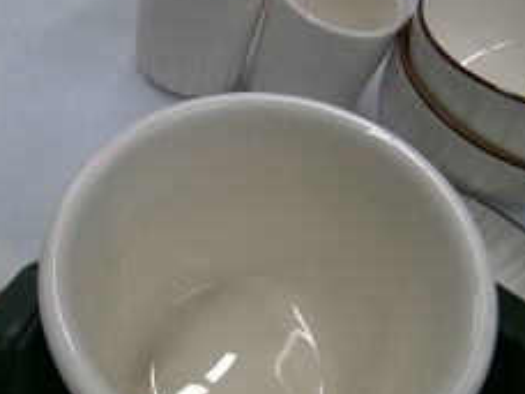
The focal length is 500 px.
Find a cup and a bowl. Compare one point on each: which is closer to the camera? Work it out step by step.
Cup: at (360, 8), depth ≈ 25.1 cm
Bowl: at (265, 286), depth ≈ 11.9 cm
Comparison: 11.9 < 25.1
Answer: bowl
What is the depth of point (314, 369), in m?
0.110
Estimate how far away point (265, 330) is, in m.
0.115
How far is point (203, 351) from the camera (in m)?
0.112
